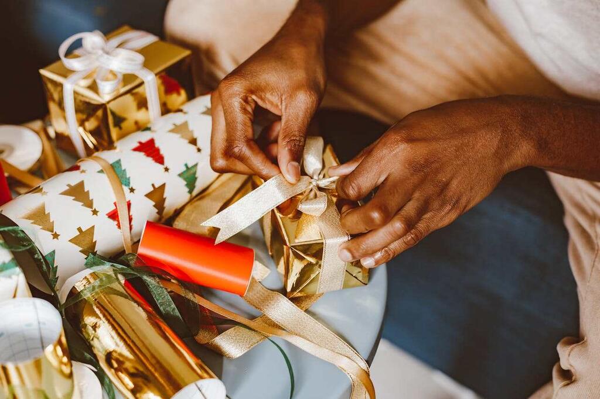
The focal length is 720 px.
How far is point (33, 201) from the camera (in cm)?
52.0
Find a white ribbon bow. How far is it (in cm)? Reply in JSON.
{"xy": [104, 65], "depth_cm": 62.4}
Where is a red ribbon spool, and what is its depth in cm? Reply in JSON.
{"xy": [197, 257], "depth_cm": 52.5}
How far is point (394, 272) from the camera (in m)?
0.747
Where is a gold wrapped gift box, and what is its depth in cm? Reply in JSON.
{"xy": [278, 231], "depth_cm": 54.6}
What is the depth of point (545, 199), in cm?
71.0
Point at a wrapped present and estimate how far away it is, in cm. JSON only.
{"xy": [285, 223], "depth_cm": 52.8}
